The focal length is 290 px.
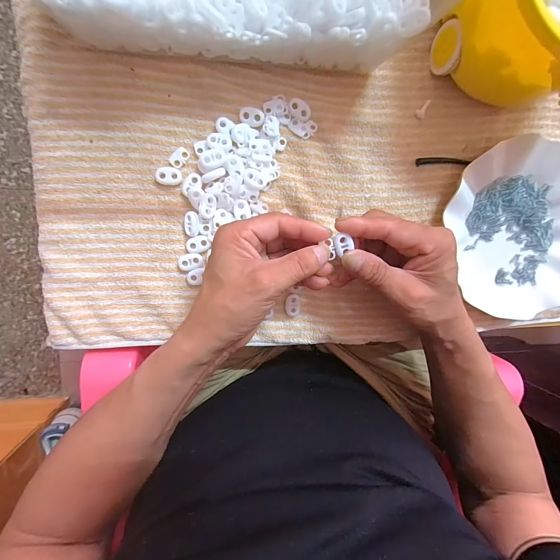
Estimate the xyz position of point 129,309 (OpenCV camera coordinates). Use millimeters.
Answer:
(-142, 27, 276)

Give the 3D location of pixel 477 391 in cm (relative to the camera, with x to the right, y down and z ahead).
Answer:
(18.4, 10.4, 27.3)

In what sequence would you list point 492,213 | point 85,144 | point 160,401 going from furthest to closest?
point 492,213 > point 85,144 > point 160,401

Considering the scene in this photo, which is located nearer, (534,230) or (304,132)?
(304,132)

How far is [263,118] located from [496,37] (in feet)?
0.617

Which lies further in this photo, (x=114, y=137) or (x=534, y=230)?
(x=534, y=230)

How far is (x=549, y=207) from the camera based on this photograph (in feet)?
1.051

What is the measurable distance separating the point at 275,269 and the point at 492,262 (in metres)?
0.265

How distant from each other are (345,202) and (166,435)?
0.275m

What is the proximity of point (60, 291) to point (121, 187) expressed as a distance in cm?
10.7

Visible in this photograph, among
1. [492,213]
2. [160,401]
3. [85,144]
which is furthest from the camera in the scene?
[492,213]

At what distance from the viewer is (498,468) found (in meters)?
0.294

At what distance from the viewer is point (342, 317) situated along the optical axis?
310mm

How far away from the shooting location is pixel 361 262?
0.759 ft

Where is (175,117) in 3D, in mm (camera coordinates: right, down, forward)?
(-94, -146, 262)

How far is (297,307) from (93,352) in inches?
8.02

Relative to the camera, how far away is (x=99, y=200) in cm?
26.1

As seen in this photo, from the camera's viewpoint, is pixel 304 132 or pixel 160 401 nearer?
pixel 160 401

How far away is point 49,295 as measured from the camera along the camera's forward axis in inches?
10.25

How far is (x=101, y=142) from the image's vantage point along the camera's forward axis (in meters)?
0.256

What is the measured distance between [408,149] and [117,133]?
0.276 meters

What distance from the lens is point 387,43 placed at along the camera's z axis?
8.69 inches

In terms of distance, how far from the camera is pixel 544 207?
0.320m
